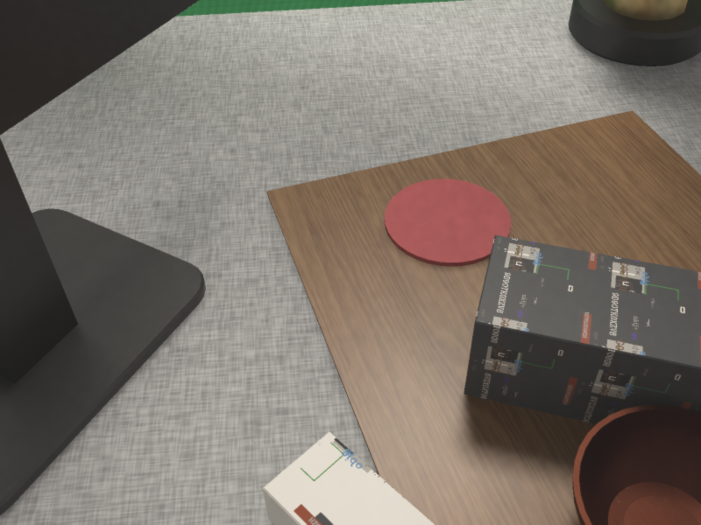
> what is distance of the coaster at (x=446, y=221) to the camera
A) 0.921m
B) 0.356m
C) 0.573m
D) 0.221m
C
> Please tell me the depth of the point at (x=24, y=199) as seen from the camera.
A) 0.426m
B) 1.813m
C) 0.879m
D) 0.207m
A
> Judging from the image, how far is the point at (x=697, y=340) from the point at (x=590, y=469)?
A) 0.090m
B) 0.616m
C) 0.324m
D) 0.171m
A
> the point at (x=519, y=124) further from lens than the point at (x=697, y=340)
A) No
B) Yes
B
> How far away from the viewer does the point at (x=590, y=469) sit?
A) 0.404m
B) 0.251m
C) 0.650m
A
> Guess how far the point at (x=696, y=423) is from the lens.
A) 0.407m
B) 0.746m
A
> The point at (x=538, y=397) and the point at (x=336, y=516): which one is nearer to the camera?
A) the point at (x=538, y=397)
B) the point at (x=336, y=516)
B
